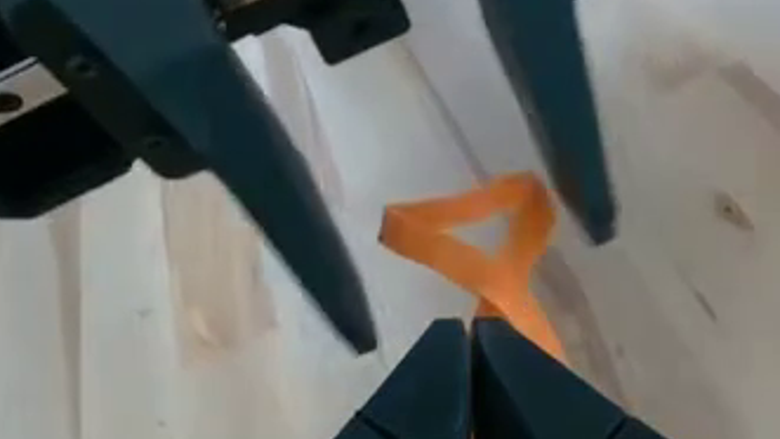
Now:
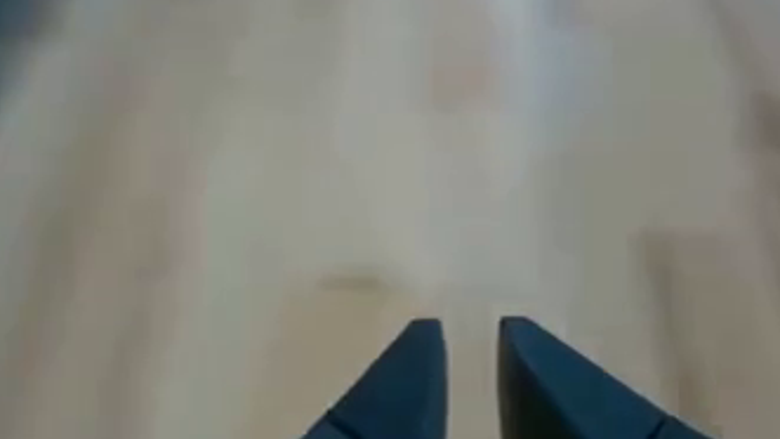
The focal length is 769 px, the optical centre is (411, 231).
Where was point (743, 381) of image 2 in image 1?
out of view
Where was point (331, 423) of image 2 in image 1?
on the gripper
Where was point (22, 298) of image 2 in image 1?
out of view
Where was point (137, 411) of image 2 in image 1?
out of view
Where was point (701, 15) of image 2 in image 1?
[455, 165]
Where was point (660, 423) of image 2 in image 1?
on the gripper
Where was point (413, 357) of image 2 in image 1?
on the gripper
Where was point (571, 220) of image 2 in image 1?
out of view
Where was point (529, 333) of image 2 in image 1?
on the gripper
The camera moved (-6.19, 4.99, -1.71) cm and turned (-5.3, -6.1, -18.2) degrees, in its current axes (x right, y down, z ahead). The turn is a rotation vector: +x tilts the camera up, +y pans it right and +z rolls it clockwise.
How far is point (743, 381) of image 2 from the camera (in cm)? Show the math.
In image 1: out of view, so can't triangulate
Estimated depth ≈ 23.1 cm
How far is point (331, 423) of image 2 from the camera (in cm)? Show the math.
In image 1: it moves with the camera, so can't triangulate
Estimated depth ≈ 7.3 cm
